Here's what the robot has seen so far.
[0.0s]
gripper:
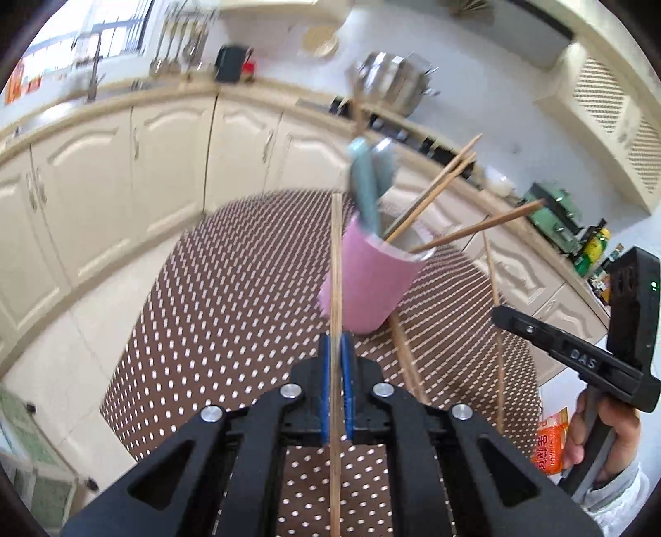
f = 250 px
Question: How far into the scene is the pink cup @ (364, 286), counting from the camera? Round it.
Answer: Approx. 9 in

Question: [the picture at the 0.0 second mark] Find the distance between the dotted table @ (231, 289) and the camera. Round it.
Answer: Approx. 10 in

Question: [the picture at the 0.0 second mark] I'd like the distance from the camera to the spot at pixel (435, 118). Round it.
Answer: Approx. 40 in

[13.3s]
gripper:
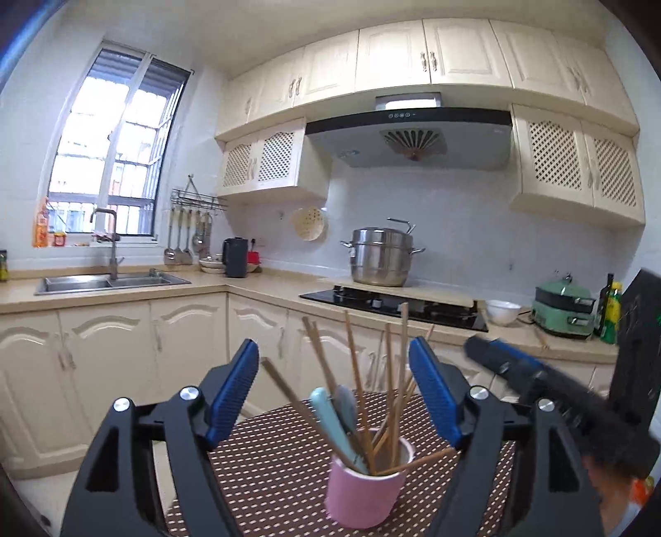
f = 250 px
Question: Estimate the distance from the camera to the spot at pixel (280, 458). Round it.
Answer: Approx. 12 in

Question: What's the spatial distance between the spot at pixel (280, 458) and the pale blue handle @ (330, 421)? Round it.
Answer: Approx. 7 in

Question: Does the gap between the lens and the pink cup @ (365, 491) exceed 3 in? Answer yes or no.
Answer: Yes

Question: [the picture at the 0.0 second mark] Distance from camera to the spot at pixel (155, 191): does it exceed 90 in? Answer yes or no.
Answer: No

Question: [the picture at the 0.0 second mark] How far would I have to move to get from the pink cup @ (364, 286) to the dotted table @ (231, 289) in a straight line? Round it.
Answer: Approx. 5 in

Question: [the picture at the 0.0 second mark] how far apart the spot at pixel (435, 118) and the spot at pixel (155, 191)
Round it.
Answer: Approx. 54 in

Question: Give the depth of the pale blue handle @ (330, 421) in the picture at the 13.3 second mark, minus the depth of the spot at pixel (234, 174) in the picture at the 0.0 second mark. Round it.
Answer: -33 in

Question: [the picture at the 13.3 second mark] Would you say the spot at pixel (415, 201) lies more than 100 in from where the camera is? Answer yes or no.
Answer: No

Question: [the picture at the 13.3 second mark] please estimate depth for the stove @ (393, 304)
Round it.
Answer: Approx. 37 in

